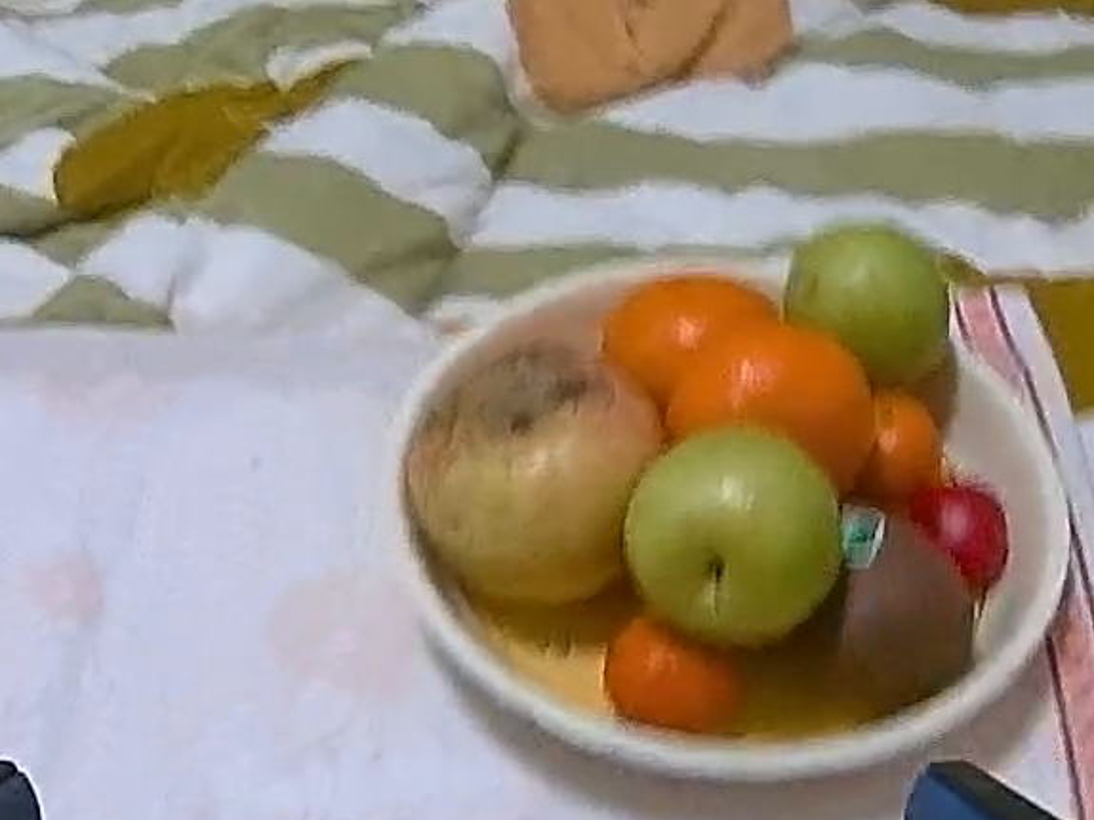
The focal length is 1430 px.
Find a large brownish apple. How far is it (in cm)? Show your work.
Pixel: (530, 471)
Edge pixels: (484, 610), (567, 345)
Size in pixels = sqrt((567 - 484)^2 + (610 - 345)^2) = 278 px
Actual size: about 7.7 cm
Depth = focal length * actual size / size in pixels = 1430 * 7.7 / 278 = 39.6 cm
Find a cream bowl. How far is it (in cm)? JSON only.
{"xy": [1026, 605], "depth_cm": 37.5}
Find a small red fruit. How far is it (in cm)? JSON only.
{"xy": [969, 529], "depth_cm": 39.9}
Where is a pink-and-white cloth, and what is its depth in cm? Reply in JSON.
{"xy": [159, 643], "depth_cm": 41.4}
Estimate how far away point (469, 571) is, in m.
0.385
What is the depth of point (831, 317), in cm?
41.6
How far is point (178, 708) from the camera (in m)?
0.398
